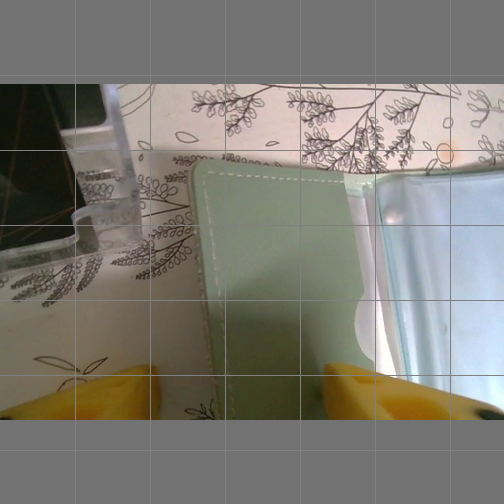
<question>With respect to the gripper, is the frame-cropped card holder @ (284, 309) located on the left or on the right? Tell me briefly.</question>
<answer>From what I can see, right.</answer>
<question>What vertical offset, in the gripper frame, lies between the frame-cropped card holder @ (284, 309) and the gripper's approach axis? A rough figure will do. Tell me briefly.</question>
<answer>Roughly 0.02 m up.</answer>
